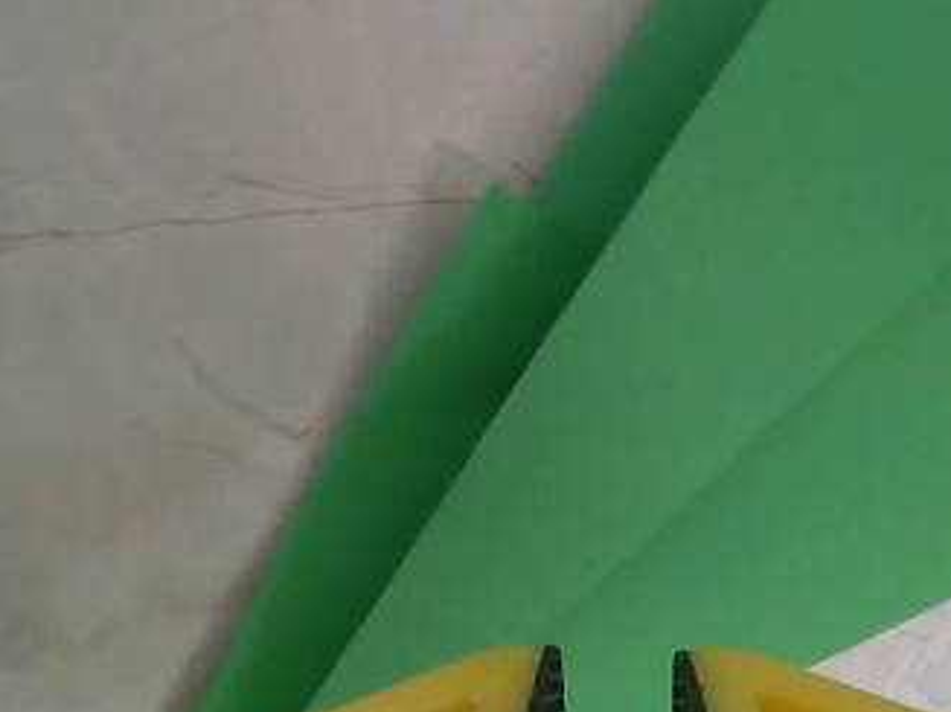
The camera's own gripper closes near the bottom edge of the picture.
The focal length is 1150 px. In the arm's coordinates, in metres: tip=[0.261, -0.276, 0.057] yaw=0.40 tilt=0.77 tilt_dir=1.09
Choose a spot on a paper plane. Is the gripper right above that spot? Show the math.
Paper plane: at (859, 303)
Going straight down, the gripper lands at: (418, 611)
Error right in the picture ≈ 0.057 m
Error up in the picture ≈ 0.031 m
Picture right, in the arm's axes = (cos(yaw), sin(yaw)) = (cos(0.40), sin(0.40)) = (0.921, 0.389)
Picture up, in the arm's axes = (-sin(yaw), cos(yaw)) = (-0.389, 0.921)
Move = error right × picture right + error up × picture up = 0.057 × (0.921, 0.389) + 0.031 × (-0.389, 0.921) = (0.040, 0.051) m
New position = tip + move = (0.261, -0.276) + (0.040, 0.051) = (0.301, -0.225) m
Distance to move = √(0.040² + 0.051²) = 0.065 m
Lined up (within 0.02 m)? 0.065 ≥ 0.02, so no
